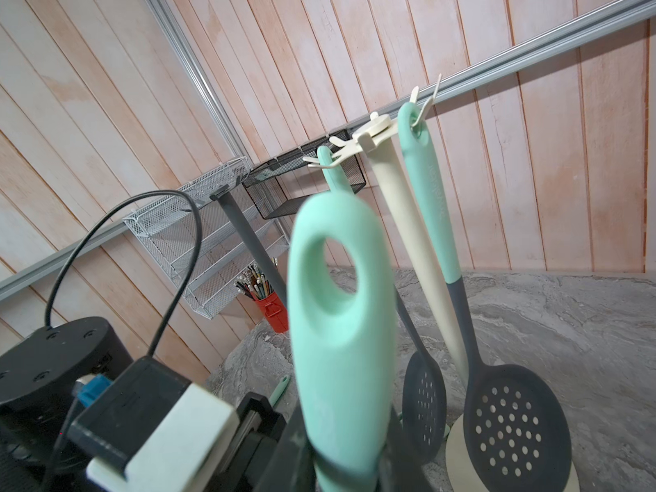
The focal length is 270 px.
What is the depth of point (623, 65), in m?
0.373
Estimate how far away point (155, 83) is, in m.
0.755
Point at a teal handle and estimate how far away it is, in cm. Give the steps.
Location: (420, 159)
Opposite edges: (404, 103), (455, 281)
Apparent size = √((455 − 404)² + (281 − 103)²) = 185 px
Physical size ≈ 11.5 cm
Distance from the camera = focal length × physical size / apparent size = 270 × 11.5 / 185 = 16.8 cm
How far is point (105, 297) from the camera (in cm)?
66.6
